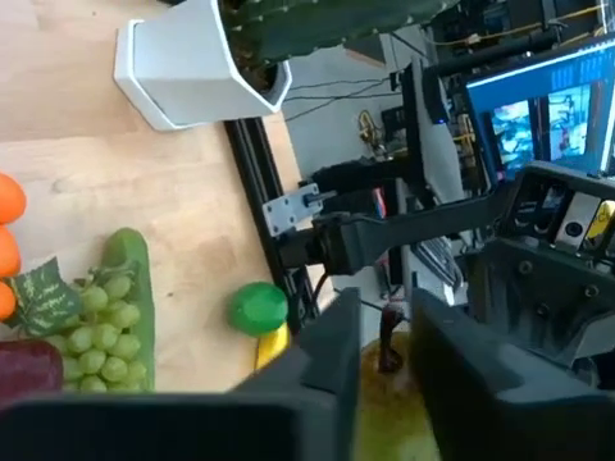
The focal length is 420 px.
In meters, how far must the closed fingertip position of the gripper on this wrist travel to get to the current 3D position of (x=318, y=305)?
0.607

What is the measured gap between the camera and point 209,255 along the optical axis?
526mm

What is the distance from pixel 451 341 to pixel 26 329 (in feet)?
1.055

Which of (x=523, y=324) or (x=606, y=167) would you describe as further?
(x=606, y=167)

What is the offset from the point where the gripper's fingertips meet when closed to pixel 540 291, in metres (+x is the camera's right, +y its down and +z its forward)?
(0.073, 0.004, 0.049)

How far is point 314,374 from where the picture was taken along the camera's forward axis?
61mm

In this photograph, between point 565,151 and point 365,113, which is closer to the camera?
point 565,151

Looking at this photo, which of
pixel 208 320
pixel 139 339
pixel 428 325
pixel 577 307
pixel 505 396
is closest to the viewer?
pixel 505 396

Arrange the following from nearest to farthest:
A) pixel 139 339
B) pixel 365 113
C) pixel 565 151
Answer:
pixel 139 339
pixel 565 151
pixel 365 113

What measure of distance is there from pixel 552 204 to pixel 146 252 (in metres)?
0.348

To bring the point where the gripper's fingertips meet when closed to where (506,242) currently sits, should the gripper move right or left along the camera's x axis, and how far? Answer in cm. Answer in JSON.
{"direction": "right", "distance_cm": 6.3}

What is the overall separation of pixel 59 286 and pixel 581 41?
1.181 metres

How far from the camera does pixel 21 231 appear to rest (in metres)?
0.345

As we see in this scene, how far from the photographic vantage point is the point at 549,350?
144mm

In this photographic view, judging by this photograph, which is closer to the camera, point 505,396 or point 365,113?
point 505,396

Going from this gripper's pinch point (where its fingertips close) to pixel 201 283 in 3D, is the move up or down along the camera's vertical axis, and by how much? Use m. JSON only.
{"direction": "down", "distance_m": 0.043}

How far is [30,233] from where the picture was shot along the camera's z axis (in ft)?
1.147

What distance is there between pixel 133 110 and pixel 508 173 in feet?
4.523

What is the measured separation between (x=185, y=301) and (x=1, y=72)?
265 mm

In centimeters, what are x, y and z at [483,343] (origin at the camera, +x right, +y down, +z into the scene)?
(3.0, 2.0, 6.9)

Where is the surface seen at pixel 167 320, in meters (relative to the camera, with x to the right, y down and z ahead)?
(-0.147, 0.095, 0.451)

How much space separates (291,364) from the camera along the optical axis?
0.065 meters

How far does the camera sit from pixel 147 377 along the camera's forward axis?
37.2cm

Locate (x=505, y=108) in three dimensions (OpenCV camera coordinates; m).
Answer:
(0.580, -0.359, 1.166)

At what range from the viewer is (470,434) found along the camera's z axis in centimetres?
6.2

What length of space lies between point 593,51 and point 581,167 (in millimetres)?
571

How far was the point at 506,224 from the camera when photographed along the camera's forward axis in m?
0.180
